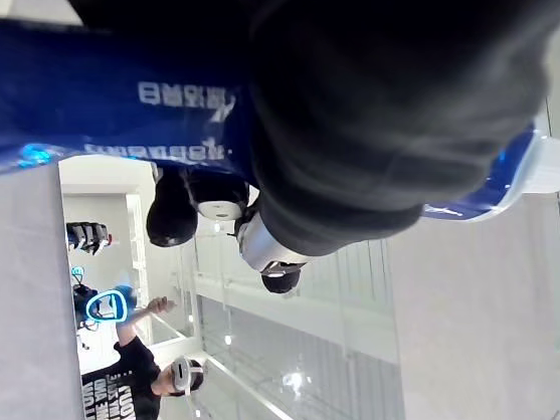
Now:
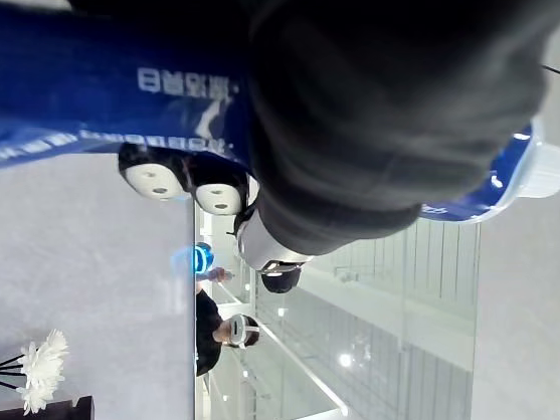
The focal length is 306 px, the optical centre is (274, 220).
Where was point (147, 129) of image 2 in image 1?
on the gripper
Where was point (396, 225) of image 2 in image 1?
on the gripper
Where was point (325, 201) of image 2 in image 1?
on the gripper
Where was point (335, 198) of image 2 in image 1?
on the gripper
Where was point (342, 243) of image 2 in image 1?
on the gripper
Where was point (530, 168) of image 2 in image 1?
moved
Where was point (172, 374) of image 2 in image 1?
out of view
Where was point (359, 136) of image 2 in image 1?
on the gripper
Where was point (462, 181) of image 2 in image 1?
on the gripper
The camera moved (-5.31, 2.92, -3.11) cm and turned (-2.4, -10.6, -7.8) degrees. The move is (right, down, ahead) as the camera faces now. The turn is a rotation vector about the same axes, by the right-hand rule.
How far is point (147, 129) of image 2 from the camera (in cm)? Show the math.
Match in image 1: it moves with the camera, so can't triangulate
Estimated depth ≈ 7.6 cm
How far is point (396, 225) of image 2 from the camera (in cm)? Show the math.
Match in image 1: it moves with the camera, so can't triangulate
Estimated depth ≈ 7.7 cm
